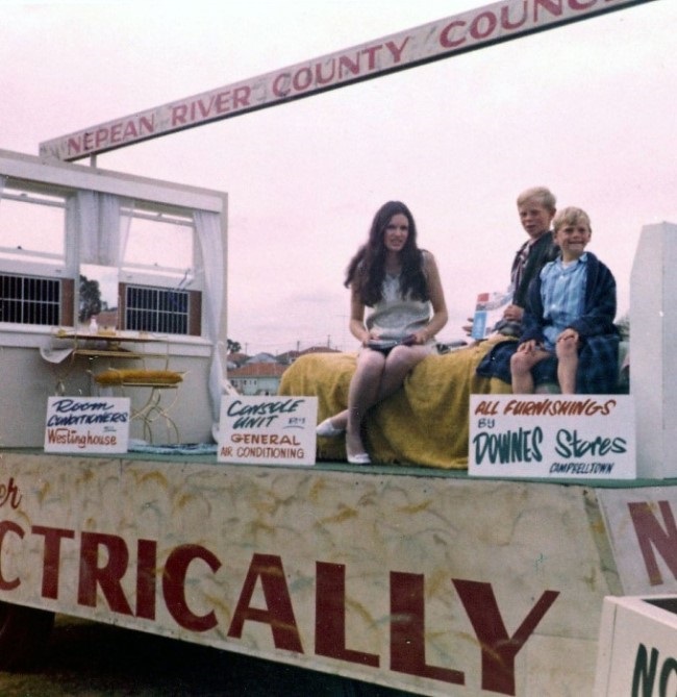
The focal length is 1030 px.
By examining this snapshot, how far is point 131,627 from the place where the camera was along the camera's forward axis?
441 cm

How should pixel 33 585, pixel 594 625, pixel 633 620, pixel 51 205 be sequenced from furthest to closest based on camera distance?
pixel 51 205 → pixel 33 585 → pixel 594 625 → pixel 633 620

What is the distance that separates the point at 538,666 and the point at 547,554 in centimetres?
32

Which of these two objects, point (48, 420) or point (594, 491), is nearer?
point (594, 491)

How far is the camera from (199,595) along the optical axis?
4078 millimetres

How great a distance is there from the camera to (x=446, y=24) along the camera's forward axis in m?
4.87

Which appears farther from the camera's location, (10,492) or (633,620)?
(10,492)

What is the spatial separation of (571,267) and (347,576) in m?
1.52

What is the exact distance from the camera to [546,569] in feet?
10.1

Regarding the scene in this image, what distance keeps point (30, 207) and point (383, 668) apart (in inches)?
163

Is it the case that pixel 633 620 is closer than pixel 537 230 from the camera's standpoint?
Yes

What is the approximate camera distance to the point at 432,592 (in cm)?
334

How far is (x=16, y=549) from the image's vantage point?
16.6ft

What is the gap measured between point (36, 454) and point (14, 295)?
1.66 meters

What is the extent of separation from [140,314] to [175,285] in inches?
17.6

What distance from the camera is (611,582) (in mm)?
2932

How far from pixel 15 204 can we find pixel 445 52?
115 inches

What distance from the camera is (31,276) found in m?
6.46

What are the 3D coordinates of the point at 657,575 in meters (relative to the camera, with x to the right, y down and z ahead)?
(0.93, 0.66, 3.01)

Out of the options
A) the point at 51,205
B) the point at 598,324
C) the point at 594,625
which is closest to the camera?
the point at 594,625

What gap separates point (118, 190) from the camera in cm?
679

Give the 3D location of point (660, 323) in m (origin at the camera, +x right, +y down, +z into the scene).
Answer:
(1.10, -0.08, 3.49)

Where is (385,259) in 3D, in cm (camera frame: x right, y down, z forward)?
(22, -42, 487)
